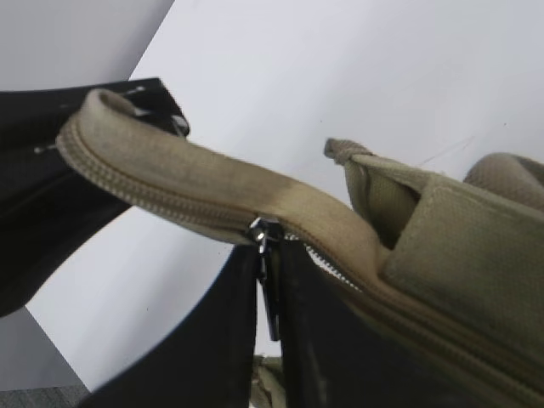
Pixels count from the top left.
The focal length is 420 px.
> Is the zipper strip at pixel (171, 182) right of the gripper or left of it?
left
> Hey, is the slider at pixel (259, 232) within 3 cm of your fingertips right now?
yes
